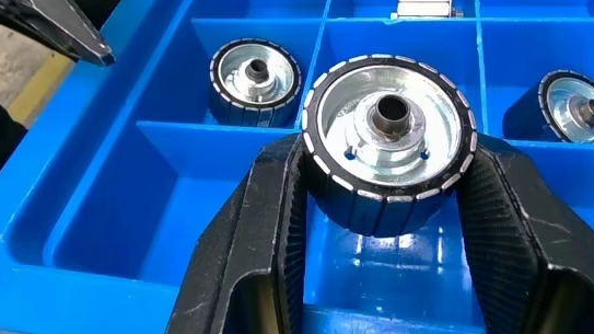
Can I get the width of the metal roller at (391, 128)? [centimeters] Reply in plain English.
Width-wise, the metal roller at (391, 128) comes in at 3.4 cm.
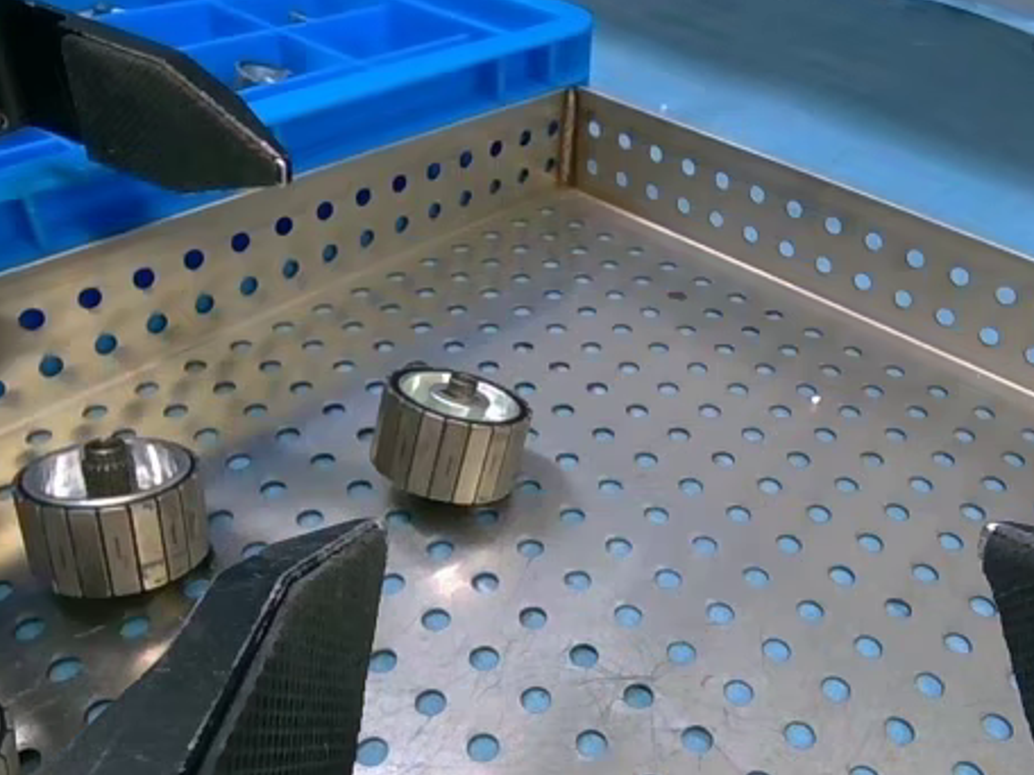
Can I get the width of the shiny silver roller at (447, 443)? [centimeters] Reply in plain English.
Width-wise, the shiny silver roller at (447, 443) comes in at 3.4 cm.
